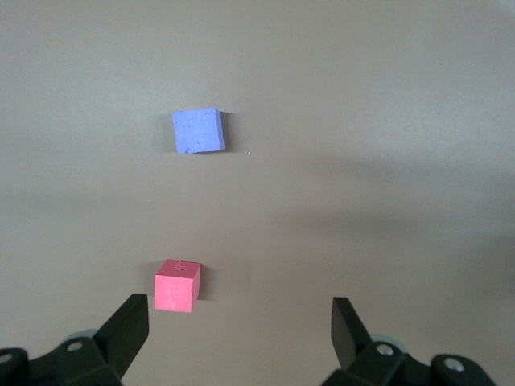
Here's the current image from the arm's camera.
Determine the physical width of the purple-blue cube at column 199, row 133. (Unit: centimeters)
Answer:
approximately 6.4 centimeters
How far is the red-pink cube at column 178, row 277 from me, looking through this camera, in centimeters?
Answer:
approximately 48.3 centimeters
